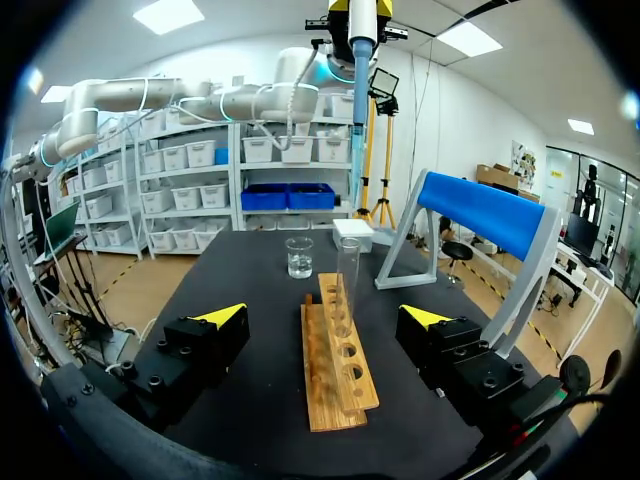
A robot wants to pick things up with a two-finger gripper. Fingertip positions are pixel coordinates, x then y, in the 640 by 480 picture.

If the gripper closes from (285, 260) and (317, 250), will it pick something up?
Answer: Yes

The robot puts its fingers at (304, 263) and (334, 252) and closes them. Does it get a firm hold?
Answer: No

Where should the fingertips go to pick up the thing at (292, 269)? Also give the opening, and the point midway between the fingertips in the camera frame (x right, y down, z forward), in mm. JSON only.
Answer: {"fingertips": [[281, 254], [317, 253]], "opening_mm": 83, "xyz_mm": [-59, 46, 493]}

